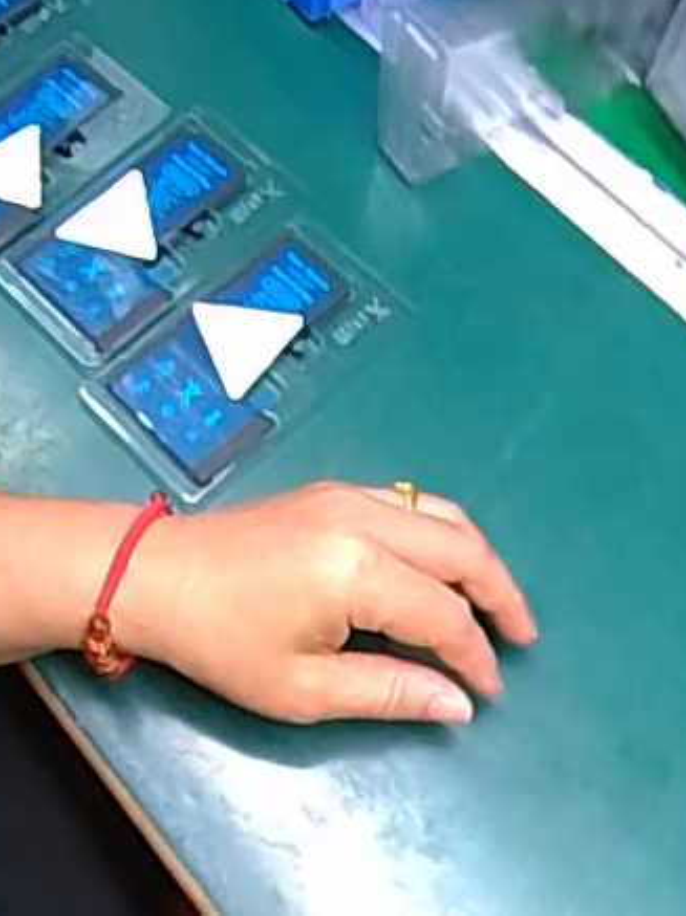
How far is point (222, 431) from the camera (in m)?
0.514
